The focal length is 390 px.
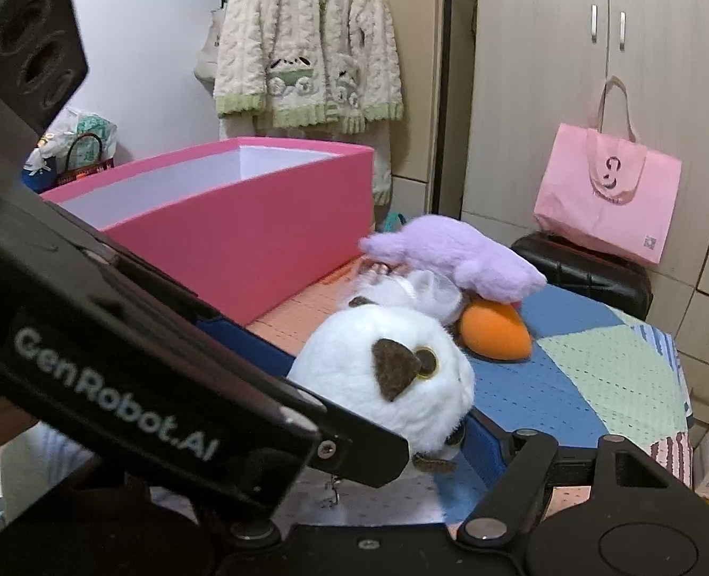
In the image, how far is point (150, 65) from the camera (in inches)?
44.93

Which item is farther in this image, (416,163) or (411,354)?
(416,163)

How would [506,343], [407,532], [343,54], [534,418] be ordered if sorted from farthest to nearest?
[343,54], [506,343], [534,418], [407,532]

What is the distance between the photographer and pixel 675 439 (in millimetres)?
182

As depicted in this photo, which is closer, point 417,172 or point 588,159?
point 588,159

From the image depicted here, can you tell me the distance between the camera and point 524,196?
0.95 m

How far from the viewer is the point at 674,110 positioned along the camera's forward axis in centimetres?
62.0

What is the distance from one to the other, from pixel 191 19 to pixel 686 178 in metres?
1.66

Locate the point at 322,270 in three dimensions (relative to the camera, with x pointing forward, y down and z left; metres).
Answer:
(0.356, -0.016, 0.029)

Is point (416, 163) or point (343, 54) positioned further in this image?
point (416, 163)

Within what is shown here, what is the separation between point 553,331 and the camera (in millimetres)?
292

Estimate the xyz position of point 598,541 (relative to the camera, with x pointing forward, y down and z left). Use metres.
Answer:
(0.043, 0.038, -0.038)

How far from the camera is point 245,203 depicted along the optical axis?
255mm

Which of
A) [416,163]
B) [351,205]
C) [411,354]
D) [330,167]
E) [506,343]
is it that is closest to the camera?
[411,354]

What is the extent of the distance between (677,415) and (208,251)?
344 millimetres

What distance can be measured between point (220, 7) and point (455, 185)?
1.16 meters

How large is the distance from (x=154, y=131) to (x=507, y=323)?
58.03 inches

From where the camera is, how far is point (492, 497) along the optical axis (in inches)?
2.44

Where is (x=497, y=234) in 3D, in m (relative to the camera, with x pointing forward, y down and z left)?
(1.039, -0.154, -0.393)

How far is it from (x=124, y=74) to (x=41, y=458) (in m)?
1.42

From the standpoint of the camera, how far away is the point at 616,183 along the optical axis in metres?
0.70

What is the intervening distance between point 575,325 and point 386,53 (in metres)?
1.01

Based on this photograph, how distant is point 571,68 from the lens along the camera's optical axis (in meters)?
0.74
